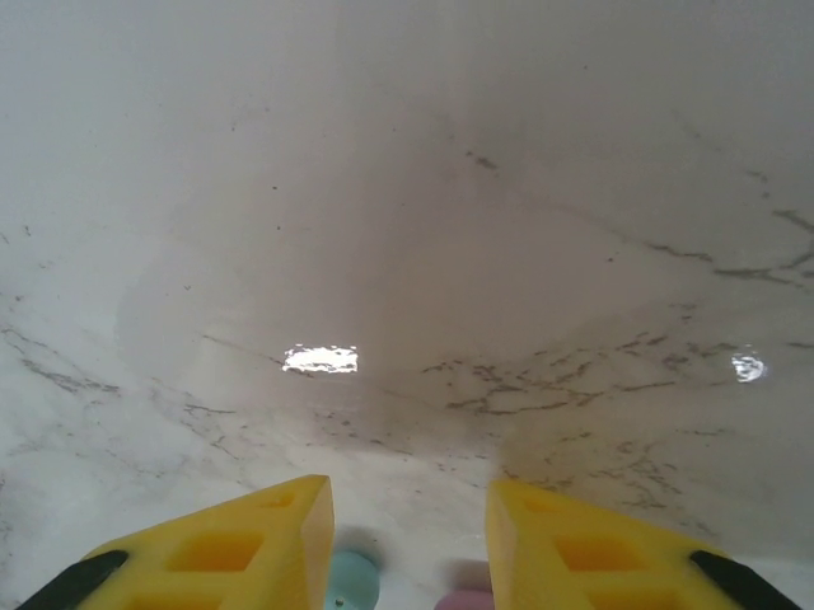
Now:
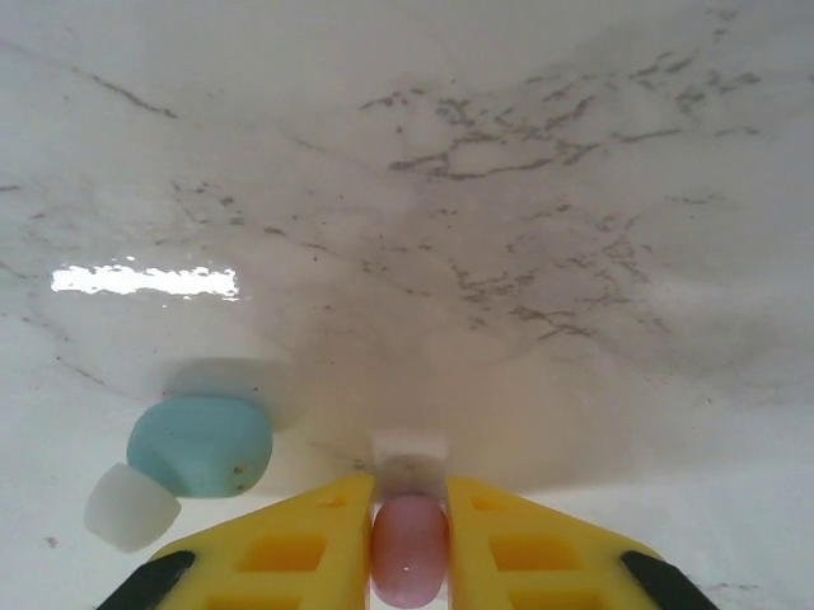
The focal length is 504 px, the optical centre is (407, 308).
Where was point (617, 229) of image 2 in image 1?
[637, 451]
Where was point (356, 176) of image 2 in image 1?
[425, 411]
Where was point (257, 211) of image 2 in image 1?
[364, 429]
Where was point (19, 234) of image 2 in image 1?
[234, 436]
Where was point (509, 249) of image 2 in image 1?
[547, 461]
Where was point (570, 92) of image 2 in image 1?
[570, 359]
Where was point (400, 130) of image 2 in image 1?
[450, 384]
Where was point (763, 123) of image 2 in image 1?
[753, 377]
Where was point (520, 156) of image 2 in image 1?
[541, 400]
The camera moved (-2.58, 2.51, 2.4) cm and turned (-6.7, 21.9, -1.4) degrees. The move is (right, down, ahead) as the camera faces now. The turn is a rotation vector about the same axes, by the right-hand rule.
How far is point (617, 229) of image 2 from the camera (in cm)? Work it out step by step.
Same point in image 1: (637, 451)
Lens distortion: small
Corrected for the turn = (637, 451) rotated by (6.7, -21.9, 1.4) degrees = (425, 382)
Parallax in x = 425 - 617 = -192 px
Pixels from centre = 425 - 407 = 18 px
Depth = (focal length * move right - pixels from centre * move ahead) / parallax = (504 * (-2.58) - 18 * 2.4) / (-192) = (-1300.32 - 43.2) / (-192) = -1343.52 / (-192) = 7.0 cm
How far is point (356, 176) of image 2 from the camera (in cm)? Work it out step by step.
Same point in image 1: (425, 411)
Lens distortion: small
Corrected for the turn = (425, 411) rotated by (6.7, -21.9, 1.4) degrees = (224, 353)
Parallax in y = 353 - 176 = 177 px
Pixels from centre = 353 - 308 = 45 px
Depth = (focal length * move down - pixels from centre * move ahead) / parallax = (504 * 2.51 - 45 * 2.4) / 177 = (1265.04 - 108) / 177 = 1157.04 / 177 = 6.5 cm
